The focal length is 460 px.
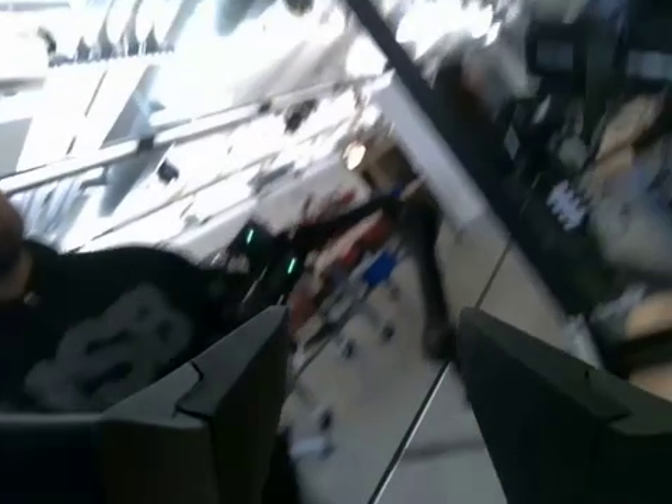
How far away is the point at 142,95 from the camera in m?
2.975

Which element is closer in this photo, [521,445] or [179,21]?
[521,445]

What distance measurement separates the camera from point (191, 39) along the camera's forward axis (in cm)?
287.3

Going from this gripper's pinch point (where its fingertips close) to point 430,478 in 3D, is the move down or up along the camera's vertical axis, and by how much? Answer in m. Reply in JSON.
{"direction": "down", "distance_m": 1.095}

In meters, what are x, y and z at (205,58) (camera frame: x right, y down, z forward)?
(-0.896, -1.327, 3.085)

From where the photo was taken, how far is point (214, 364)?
0.243 feet

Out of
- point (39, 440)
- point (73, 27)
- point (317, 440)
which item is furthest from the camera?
point (317, 440)

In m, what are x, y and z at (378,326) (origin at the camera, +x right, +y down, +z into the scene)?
(0.440, 0.771, 4.693)

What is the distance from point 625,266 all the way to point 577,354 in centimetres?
14.9

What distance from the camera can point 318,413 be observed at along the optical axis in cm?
374.5

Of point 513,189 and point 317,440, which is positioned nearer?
point 513,189

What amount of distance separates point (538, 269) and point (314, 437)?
3107mm

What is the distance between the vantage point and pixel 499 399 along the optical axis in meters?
0.086

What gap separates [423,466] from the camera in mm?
2352

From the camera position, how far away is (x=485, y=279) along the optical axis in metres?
4.075

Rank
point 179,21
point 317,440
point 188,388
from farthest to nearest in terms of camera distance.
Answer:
point 317,440, point 179,21, point 188,388

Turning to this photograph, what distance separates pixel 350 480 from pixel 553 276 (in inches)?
94.35

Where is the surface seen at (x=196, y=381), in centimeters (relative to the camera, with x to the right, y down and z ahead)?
(-2.1, 1.9, 6.8)

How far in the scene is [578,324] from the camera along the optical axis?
684 mm

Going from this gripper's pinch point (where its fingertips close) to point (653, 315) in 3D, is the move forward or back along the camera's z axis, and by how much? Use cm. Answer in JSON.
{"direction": "forward", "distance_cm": 62.4}

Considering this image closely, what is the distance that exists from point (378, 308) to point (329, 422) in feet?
5.057

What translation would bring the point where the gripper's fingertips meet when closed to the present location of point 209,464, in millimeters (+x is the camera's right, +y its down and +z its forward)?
(-27, 9, -51)

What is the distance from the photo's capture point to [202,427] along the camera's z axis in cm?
5.6

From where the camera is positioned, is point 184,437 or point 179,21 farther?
point 179,21

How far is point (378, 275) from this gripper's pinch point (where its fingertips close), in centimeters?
492.1

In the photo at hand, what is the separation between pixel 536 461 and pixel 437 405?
2950mm

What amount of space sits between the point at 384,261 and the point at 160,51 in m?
3.137
